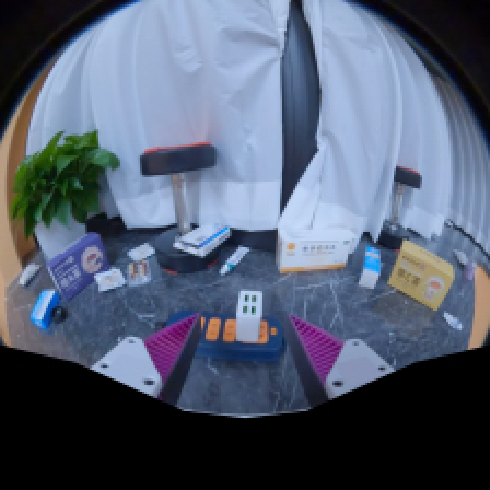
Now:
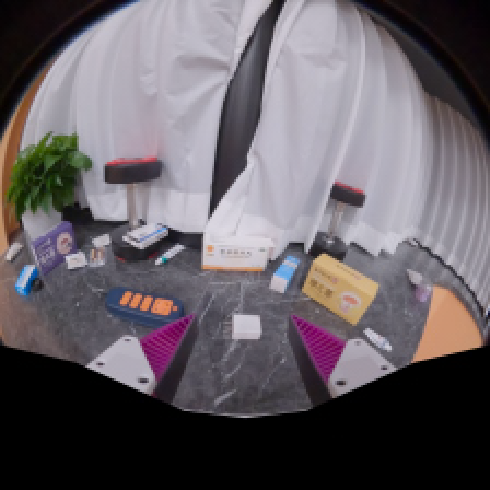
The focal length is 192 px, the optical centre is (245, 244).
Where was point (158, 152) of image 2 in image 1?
[208, 137]
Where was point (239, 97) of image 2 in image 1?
[295, 74]
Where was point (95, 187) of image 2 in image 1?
[125, 189]
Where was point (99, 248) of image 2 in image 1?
[139, 261]
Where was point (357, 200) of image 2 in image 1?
[417, 182]
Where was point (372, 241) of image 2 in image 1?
[425, 224]
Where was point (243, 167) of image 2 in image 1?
[315, 149]
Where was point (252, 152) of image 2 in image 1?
[321, 132]
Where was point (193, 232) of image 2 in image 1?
[264, 230]
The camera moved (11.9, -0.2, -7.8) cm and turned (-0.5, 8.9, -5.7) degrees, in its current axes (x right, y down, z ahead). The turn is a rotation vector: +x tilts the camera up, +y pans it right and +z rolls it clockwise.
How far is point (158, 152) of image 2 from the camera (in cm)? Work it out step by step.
Same point in image 1: (208, 137)
Lens distortion: too large to triangulate
Depth ~ 42.9 cm
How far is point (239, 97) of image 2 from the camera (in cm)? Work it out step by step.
Same point in image 1: (295, 74)
Lens distortion: too large to triangulate
Depth ~ 37.2 cm
